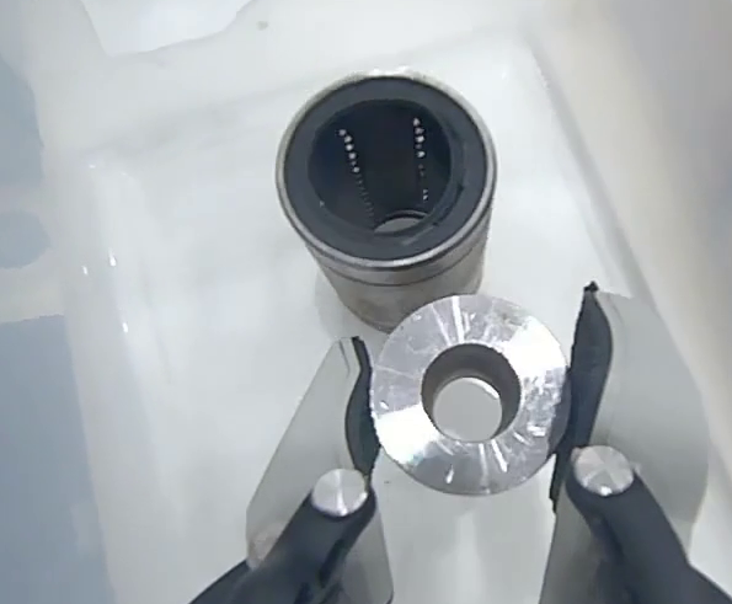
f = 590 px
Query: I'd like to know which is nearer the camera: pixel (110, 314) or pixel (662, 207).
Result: Pixel (662, 207)
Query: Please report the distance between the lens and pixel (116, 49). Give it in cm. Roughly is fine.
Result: 20 cm
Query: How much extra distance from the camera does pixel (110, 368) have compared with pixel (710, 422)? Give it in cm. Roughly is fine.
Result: 4 cm
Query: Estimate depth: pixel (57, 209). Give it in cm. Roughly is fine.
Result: 23 cm
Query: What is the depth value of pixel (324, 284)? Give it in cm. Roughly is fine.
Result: 21 cm
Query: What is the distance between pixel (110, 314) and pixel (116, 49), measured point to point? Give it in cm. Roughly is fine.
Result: 8 cm
